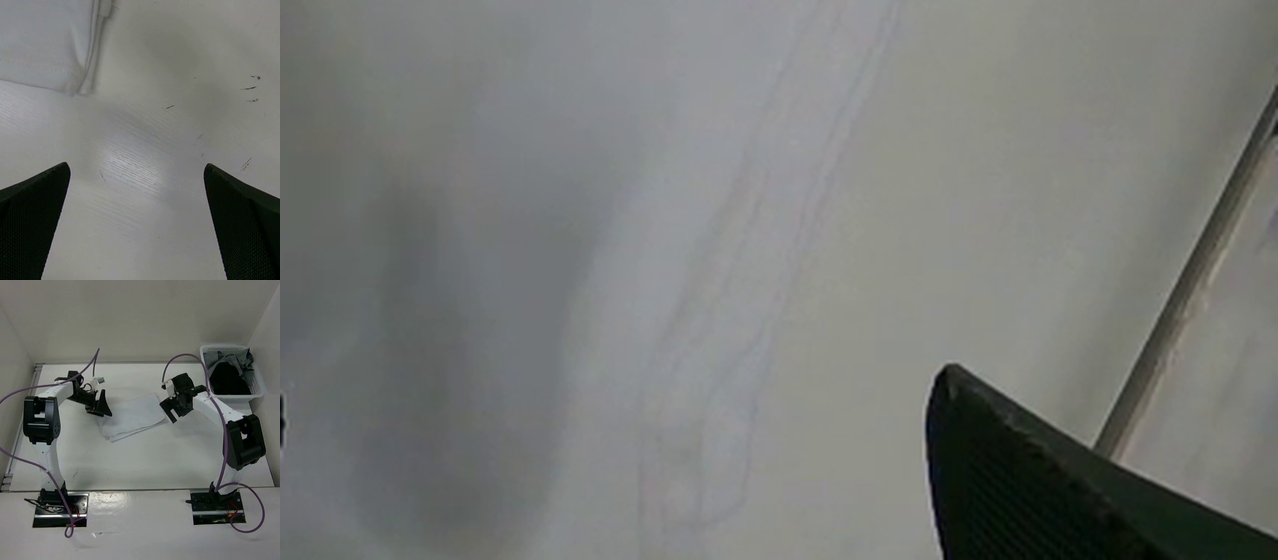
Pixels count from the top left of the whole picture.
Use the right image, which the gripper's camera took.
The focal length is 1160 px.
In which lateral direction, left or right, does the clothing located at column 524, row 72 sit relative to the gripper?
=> I'd say left.
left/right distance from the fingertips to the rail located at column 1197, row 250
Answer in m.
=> That's 0.244 meters to the right.
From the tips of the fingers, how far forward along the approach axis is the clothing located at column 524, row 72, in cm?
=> About 6.3 centimeters.
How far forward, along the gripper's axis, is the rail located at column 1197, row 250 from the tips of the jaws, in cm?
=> 23.7 centimeters from the fingertips.
